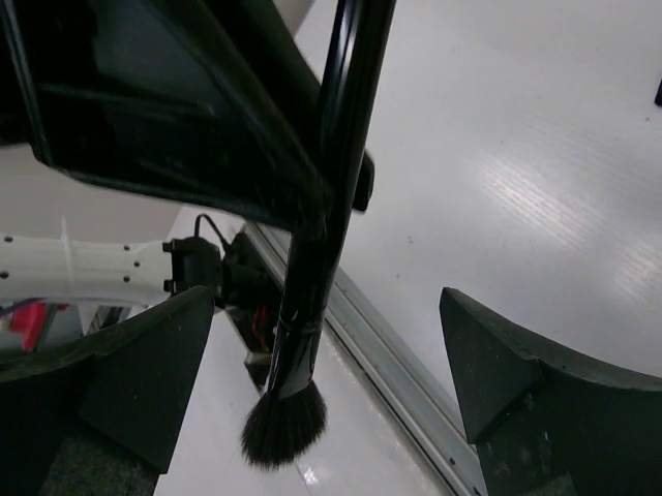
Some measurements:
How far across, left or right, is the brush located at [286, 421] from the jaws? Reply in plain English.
For the fingers to line up with the brush located at [286, 421], the hand should shift 1.2 cm left.
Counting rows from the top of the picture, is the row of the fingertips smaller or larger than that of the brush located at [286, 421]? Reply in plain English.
The row number is smaller for the fingertips.
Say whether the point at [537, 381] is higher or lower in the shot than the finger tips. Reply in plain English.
The point at [537, 381] is lower in the shot.
